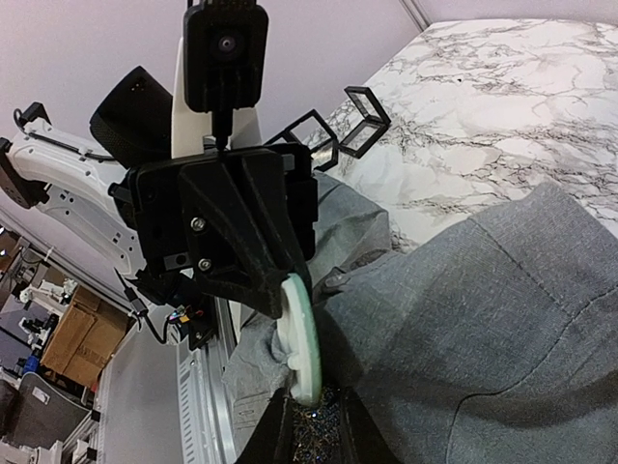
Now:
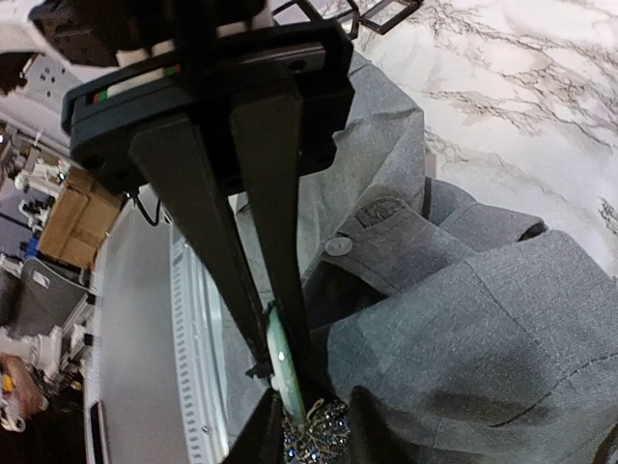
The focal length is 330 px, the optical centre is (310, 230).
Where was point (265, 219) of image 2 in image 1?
moved
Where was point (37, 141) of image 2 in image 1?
[47, 257]
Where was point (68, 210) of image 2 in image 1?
[73, 328]
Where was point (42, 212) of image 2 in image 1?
[42, 331]
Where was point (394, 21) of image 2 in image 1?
[368, 145]
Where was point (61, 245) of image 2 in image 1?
[65, 361]
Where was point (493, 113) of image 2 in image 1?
[457, 210]
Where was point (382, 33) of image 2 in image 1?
[358, 157]
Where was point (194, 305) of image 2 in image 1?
[203, 417]
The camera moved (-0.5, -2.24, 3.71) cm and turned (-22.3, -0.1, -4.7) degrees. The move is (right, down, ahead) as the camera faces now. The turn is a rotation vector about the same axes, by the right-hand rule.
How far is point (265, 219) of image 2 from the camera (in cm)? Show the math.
Match in image 1: it moved, so can't triangulate
Depth ≈ 8.7 cm
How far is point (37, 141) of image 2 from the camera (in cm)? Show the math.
Match in image 1: (47, 257)
Lens distortion: too large to triangulate
Depth ≈ 55.0 cm
